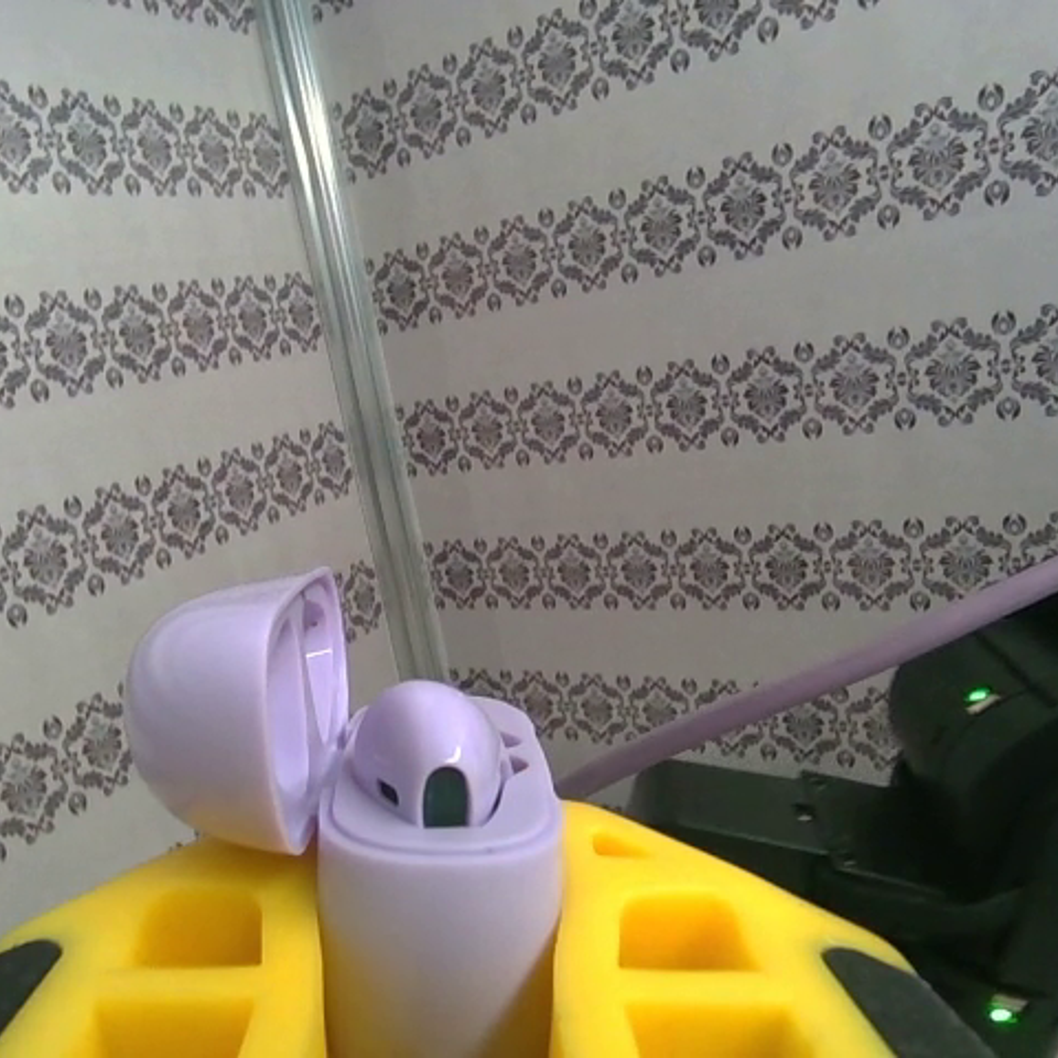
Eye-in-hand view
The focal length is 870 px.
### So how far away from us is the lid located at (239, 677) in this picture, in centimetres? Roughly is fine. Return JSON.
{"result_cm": 7}

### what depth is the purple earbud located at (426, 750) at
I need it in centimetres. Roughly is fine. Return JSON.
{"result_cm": 7}

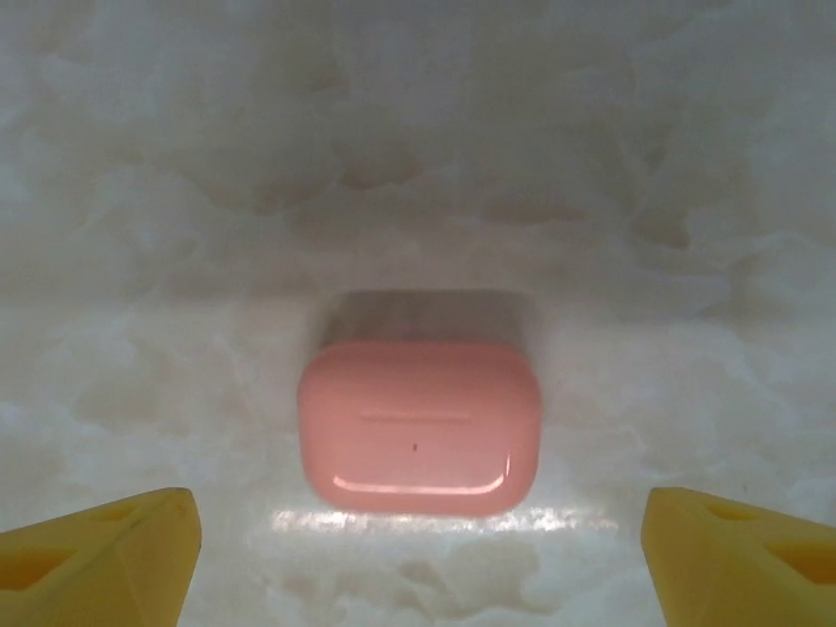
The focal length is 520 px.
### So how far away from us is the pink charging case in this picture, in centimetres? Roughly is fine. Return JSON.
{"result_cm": 12}

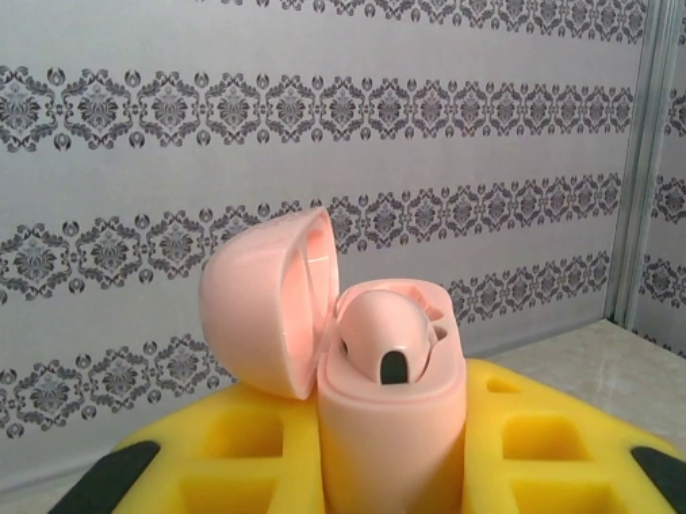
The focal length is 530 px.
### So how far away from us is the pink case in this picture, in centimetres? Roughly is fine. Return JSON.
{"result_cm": 6}

